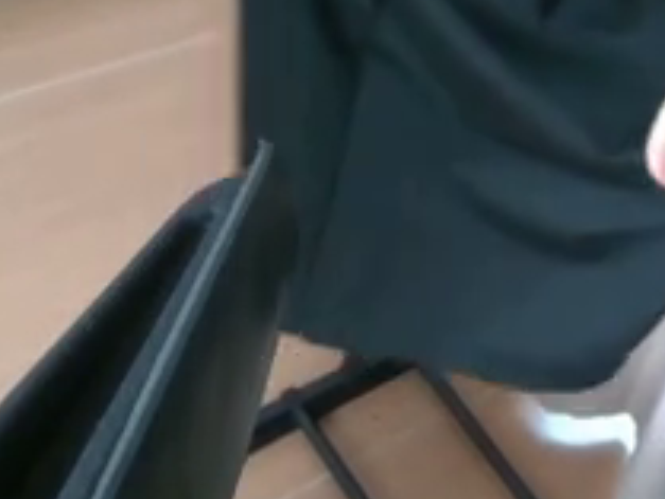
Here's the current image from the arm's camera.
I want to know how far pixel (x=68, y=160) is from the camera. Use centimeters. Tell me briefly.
The depth of pixel (x=68, y=160) is 163 cm.
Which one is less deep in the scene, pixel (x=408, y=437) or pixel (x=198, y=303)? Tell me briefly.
For pixel (x=408, y=437) versus pixel (x=198, y=303), closer to the camera is pixel (x=198, y=303).
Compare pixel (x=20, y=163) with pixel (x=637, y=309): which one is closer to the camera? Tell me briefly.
Of pixel (x=20, y=163) and pixel (x=637, y=309), the one in front from the camera's view is pixel (x=637, y=309).
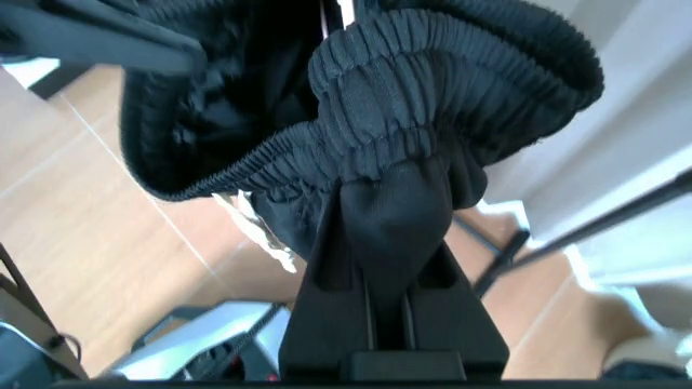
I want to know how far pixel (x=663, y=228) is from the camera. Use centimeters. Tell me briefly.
The depth of pixel (x=663, y=228) is 75 cm.
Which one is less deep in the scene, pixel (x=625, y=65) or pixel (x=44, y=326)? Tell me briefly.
For pixel (x=625, y=65) versus pixel (x=44, y=326), closer to the camera is pixel (x=44, y=326).
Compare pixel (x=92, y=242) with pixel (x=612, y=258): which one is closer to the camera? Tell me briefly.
Of pixel (x=92, y=242) and pixel (x=612, y=258), the one in front from the camera's view is pixel (x=612, y=258).
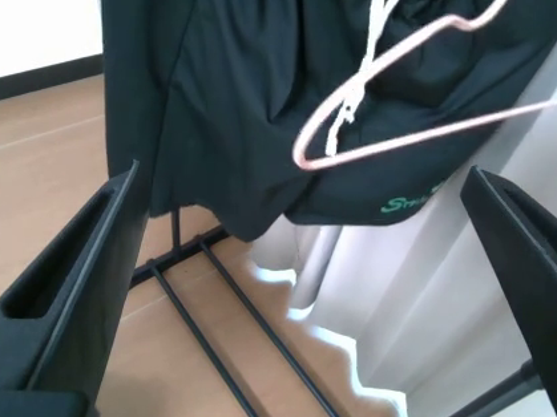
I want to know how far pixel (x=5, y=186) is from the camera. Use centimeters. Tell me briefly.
The depth of pixel (x=5, y=186) is 137 cm.
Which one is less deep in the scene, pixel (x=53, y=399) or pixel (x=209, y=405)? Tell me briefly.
For pixel (x=53, y=399) versus pixel (x=209, y=405), closer to the camera is pixel (x=53, y=399).
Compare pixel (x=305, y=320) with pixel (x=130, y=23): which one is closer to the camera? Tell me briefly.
Of pixel (x=305, y=320) and pixel (x=130, y=23), the one in front from the camera's view is pixel (x=130, y=23).
